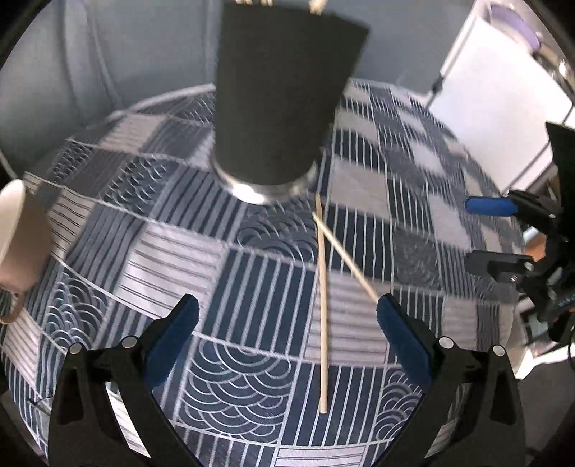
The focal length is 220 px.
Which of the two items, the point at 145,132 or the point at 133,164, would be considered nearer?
the point at 133,164

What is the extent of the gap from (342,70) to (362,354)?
20.8 centimetres

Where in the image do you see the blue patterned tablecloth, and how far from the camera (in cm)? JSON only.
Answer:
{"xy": [252, 287], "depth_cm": 16.1}

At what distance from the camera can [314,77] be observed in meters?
0.110

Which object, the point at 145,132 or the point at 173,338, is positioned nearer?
the point at 173,338

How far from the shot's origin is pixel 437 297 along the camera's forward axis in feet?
0.621

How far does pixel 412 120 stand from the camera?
408 mm

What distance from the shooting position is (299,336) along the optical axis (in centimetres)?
14.9

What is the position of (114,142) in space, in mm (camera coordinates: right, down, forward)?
(-219, -117, 202)

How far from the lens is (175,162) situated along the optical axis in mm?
203

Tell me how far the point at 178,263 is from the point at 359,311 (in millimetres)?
150

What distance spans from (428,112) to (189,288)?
2.335 feet

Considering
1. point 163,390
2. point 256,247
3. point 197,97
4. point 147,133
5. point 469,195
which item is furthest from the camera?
point 469,195

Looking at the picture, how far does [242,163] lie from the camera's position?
0.579 ft

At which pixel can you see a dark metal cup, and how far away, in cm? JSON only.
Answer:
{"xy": [280, 97], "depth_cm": 12.0}

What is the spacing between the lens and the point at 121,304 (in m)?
0.129

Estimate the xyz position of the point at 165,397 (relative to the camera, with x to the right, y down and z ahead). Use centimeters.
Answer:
(-8.4, 11.4, 10.5)

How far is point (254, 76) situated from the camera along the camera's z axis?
0.109 m

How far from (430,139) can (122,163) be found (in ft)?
1.817
